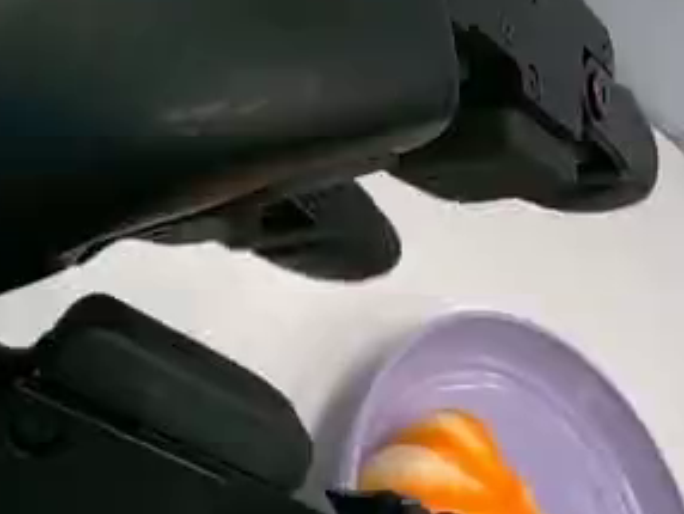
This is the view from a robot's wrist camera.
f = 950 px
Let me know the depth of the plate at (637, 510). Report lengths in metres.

Approximately 0.391 m.

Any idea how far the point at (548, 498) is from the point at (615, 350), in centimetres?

Approximately 11.5 cm.

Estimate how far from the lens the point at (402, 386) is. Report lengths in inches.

Approximately 13.3 in.

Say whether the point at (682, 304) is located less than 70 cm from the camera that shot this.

Yes.

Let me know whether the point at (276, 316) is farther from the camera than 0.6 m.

No.

